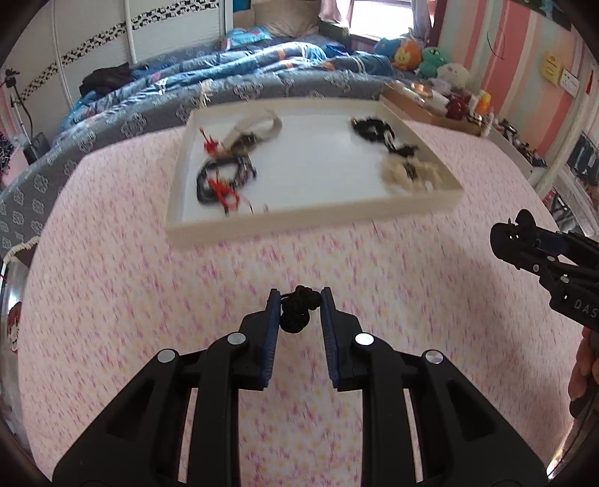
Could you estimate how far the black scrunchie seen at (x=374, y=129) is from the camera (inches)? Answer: 12.6in
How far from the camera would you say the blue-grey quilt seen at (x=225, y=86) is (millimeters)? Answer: 526mm
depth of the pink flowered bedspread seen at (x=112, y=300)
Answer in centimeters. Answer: 15.8cm
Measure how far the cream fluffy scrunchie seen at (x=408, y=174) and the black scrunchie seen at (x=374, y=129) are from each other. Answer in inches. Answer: 4.5in
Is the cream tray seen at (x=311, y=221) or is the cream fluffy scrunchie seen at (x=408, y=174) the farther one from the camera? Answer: the cream fluffy scrunchie
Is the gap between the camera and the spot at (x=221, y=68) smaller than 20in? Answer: no
